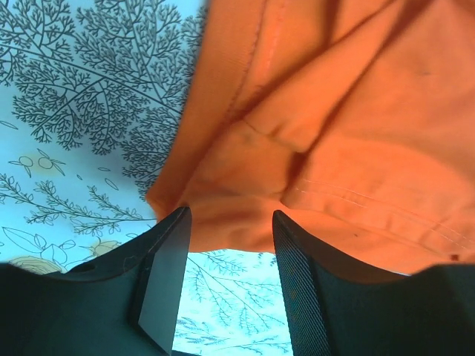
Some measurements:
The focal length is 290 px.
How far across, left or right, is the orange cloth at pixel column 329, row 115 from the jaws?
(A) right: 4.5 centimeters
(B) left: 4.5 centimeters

A

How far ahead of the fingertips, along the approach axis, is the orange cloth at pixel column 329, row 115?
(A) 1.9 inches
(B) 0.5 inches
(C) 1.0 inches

C

